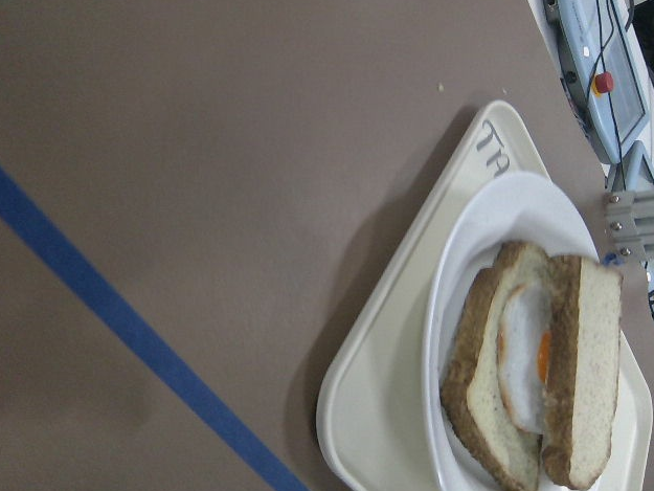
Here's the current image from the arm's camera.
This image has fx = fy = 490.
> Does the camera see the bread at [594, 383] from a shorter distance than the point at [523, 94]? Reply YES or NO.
YES
